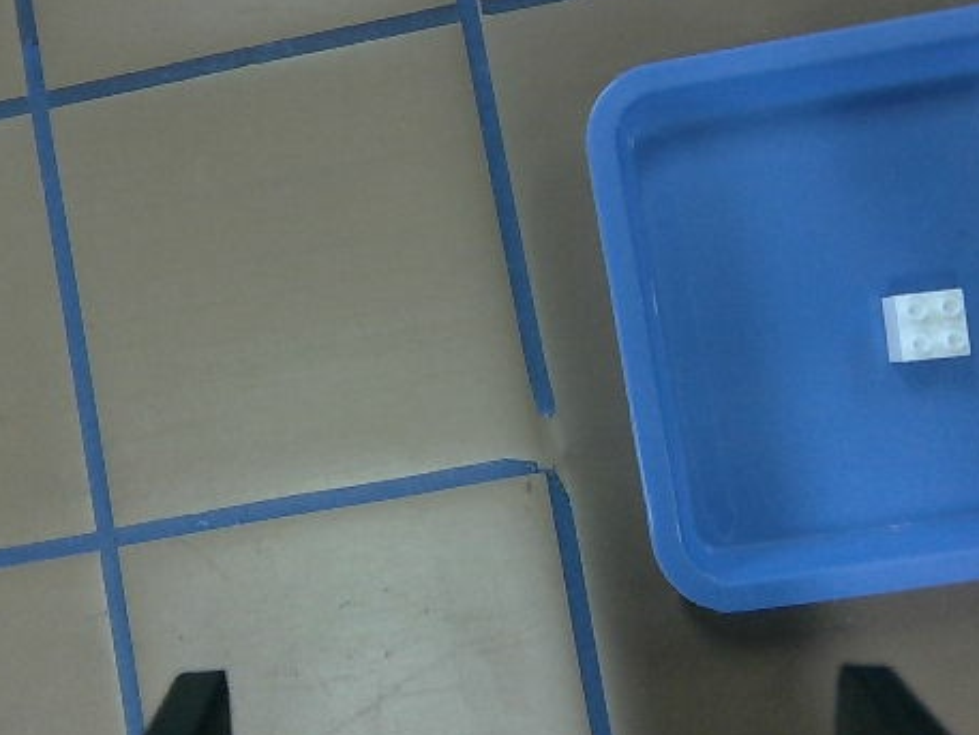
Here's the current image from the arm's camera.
Fingers up or down in cam image for the blue tray at (x=795, y=181) = up
forward reach from the gripper tips to the block at (x=924, y=324) = 32.1 cm
fingers-to-block at (x=924, y=324) vertical offset, tool frame = up 2.3 cm
